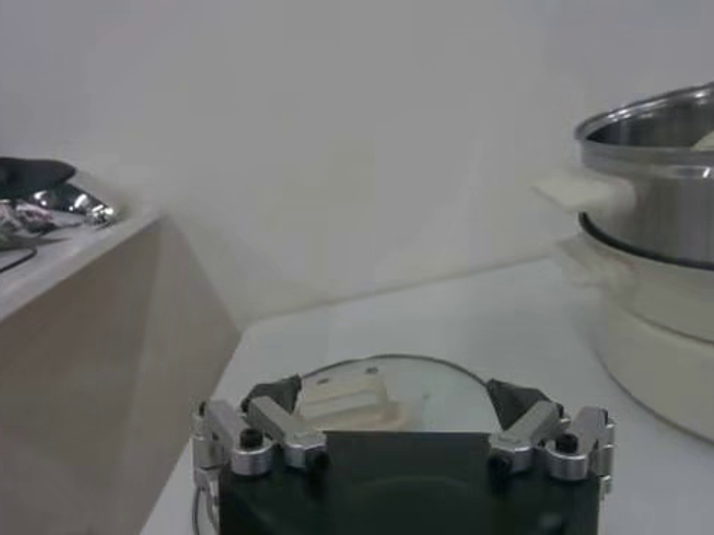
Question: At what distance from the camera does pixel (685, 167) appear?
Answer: ~264mm.

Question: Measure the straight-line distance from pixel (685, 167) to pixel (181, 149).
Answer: ~608mm.

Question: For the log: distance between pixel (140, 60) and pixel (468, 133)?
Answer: ~445mm.

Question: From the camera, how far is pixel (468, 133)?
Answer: ~640mm.

